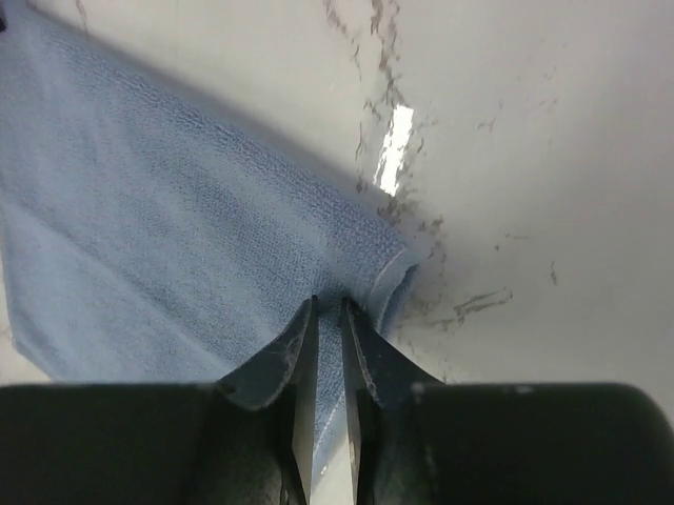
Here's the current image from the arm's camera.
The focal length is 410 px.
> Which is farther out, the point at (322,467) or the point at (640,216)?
The point at (322,467)
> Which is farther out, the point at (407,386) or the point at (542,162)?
The point at (542,162)
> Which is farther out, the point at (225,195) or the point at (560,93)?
The point at (225,195)
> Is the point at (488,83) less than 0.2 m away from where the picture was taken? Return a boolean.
True
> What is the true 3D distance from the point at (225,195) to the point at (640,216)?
0.134 m
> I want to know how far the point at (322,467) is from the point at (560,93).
0.173 m
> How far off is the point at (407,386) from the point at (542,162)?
0.072 m
